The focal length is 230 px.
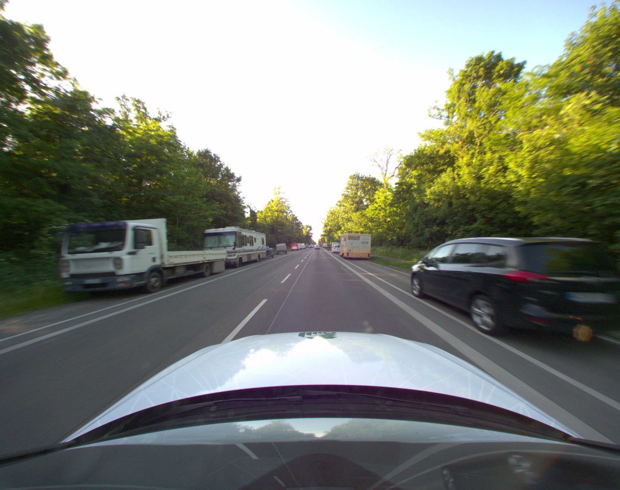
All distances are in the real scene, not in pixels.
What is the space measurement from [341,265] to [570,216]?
12.0 meters

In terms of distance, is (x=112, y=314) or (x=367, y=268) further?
(x=367, y=268)

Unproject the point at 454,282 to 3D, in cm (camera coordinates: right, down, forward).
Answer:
(289, 79, 479)

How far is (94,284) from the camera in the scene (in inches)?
301

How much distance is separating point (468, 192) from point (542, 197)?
6.17 metres

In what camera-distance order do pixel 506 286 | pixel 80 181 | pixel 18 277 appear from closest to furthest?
pixel 506 286 < pixel 18 277 < pixel 80 181

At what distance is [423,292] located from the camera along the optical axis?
21.3 feet

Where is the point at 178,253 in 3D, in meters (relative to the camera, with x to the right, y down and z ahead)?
(-5.81, 0.43, 9.94)

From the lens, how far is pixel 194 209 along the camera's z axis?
22294mm

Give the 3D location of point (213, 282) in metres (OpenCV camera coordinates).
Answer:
(-4.46, 1.71, 10.31)

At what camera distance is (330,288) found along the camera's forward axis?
809cm

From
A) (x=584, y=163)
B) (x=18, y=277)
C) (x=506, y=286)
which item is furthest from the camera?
(x=18, y=277)

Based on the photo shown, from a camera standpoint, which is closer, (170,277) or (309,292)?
(309,292)

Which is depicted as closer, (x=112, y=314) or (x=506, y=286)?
(x=506, y=286)

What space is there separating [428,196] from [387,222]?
1538 cm

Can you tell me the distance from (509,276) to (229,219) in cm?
3975

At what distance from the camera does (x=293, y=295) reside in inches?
278

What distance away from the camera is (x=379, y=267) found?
15.4 metres

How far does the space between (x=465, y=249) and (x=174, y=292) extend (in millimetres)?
9015

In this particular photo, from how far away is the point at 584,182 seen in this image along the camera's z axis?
8666 millimetres

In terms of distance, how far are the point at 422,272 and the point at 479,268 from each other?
2.05 meters

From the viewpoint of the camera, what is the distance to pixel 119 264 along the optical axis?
747cm

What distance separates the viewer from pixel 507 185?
13.5 meters
